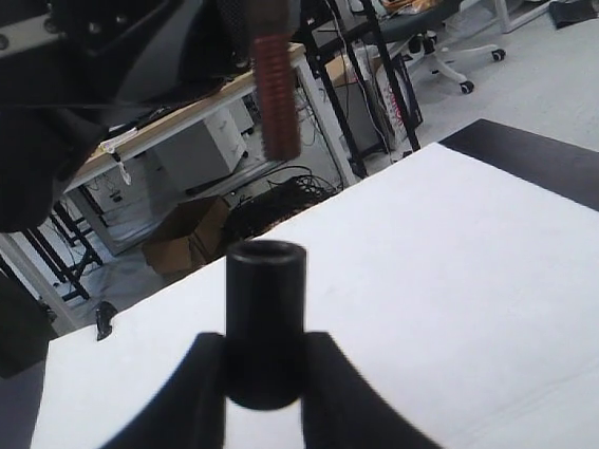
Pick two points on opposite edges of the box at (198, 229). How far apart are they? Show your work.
Actual span ≈ 41.3 cm
Edges: (156, 272), (225, 203)
Span in the image = sqrt((225 - 156)^2 + (272 - 203)^2) = 98 px
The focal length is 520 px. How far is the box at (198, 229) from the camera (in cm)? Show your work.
Distance = focal length * actual span / span in the image = 520 * 41.3 / 98 = 219.1 cm
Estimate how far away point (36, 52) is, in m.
0.142
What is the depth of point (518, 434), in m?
0.327
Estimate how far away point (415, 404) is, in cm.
37.8
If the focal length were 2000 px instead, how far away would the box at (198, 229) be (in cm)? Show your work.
Distance = focal length * actual span / span in the image = 2000 * 41.3 / 98 = 842.9 cm
